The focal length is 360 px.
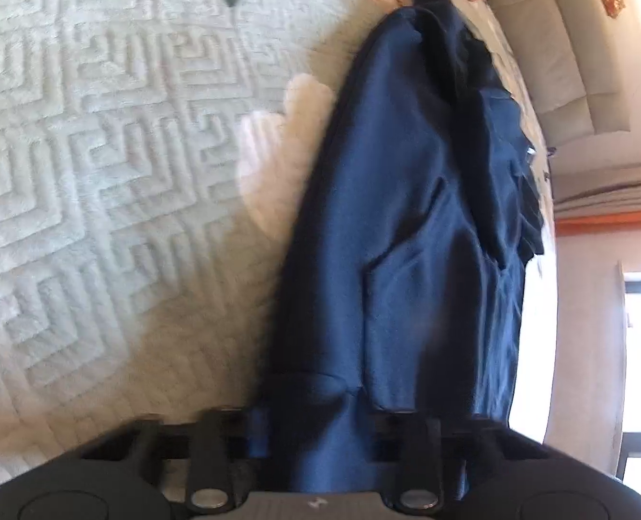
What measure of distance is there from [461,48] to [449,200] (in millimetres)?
305

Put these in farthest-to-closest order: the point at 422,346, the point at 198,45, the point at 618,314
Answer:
1. the point at 618,314
2. the point at 422,346
3. the point at 198,45

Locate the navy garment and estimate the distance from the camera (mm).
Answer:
(414,236), 253 mm

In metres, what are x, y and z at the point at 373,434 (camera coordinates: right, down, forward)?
(0.015, 0.047, 0.090)

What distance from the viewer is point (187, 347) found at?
0.432 ft

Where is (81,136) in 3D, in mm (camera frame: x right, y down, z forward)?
(-87, -49, 106)

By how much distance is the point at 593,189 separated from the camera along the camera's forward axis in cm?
183.9

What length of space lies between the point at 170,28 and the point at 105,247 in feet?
0.378

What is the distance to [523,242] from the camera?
55.9 cm

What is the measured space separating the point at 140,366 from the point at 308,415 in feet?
0.226

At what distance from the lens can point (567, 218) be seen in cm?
191.4

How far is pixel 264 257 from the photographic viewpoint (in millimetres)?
166

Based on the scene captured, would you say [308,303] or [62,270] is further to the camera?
[308,303]

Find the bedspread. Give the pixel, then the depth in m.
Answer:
(78, 184), 0.105 m

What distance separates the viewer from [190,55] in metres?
0.148

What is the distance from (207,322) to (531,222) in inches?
23.79

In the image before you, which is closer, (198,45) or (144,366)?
(144,366)

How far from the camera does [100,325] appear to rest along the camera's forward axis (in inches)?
4.27

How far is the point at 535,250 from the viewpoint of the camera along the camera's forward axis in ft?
1.872
